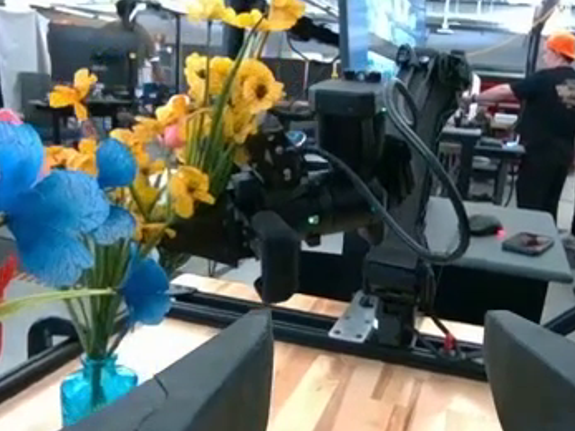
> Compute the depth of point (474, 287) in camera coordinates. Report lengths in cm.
100.4 cm.
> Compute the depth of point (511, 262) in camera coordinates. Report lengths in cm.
98.9 cm.
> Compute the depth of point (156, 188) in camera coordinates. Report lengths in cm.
41.1 cm.
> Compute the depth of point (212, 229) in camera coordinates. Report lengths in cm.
43.0 cm.
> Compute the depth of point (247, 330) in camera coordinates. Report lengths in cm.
9.4 cm.
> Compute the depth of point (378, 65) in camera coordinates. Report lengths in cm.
113.5 cm.
